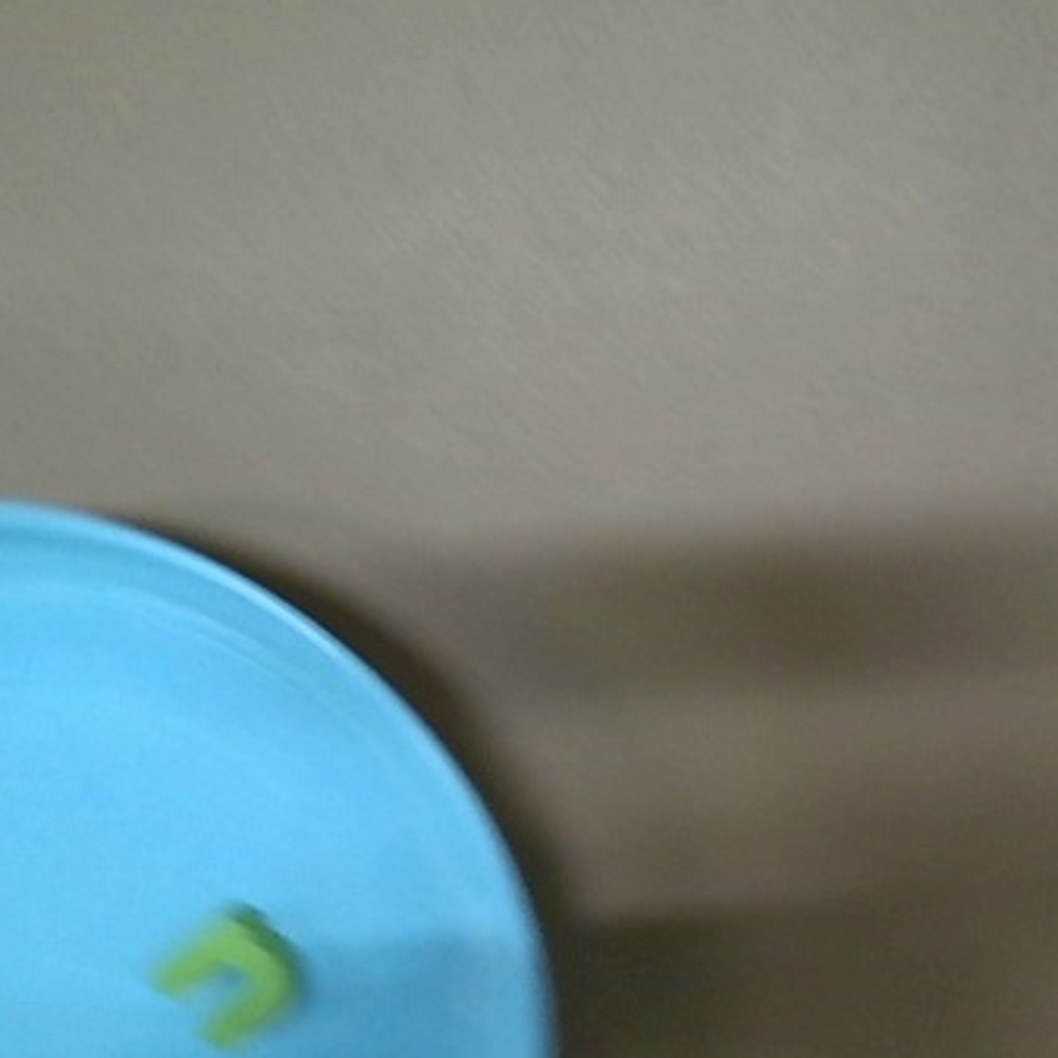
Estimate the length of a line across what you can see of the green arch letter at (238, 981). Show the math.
True size ≈ 2.3 cm
Opposite edges: (196, 937), (274, 1019)
Size in pixels = √((274 − 196)² + (1019 − 937)²) = 113 px
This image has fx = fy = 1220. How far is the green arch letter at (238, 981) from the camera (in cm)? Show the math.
Depth = focal length × true size / size in pixels = 1220 × 2.3 / 113 = 24.8 cm
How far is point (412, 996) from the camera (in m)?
0.245
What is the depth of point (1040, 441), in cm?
22.7
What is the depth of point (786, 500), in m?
0.231
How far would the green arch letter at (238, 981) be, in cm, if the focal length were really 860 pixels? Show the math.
Depth = focal length × true size / size in pixels = 860 × 2.3 / 113 = 17.5 cm
